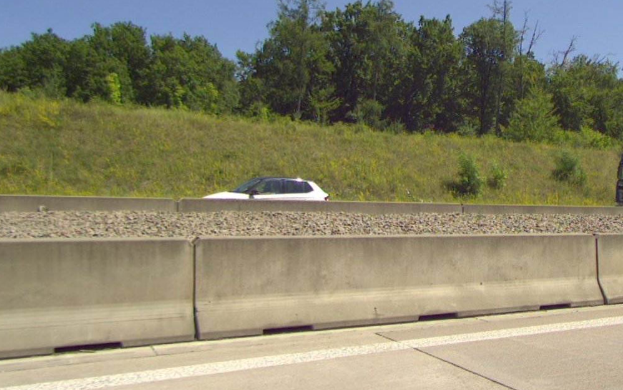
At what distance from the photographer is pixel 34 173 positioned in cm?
2853

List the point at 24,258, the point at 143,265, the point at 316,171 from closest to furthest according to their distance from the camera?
the point at 24,258, the point at 143,265, the point at 316,171

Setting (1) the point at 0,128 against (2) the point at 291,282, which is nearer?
(2) the point at 291,282

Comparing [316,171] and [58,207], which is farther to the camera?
[316,171]

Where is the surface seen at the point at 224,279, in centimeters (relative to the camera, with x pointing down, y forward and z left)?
(88, 680, 92)

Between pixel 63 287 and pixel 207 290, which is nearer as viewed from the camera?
pixel 63 287

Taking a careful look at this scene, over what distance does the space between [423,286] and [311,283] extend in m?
1.56

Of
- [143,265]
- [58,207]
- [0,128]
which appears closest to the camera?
[143,265]

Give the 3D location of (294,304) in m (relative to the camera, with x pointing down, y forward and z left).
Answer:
(1.20, 7.04, 0.18)

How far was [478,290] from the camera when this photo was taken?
7.95 meters

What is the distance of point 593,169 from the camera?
153 ft

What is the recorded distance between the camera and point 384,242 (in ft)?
24.8

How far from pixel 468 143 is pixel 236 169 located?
63.2ft

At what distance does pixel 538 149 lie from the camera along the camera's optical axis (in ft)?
155

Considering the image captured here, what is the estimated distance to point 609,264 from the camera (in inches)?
357

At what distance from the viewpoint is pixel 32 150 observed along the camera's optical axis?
30.1 m

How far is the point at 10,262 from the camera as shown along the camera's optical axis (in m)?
5.96

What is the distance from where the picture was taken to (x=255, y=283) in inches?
271

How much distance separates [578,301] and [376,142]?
3227 centimetres

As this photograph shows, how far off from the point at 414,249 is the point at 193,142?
1099 inches

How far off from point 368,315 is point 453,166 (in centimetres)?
3261

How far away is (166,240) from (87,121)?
29044mm

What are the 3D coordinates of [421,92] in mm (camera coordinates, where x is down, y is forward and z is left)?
(-11272, 69189, -12562)
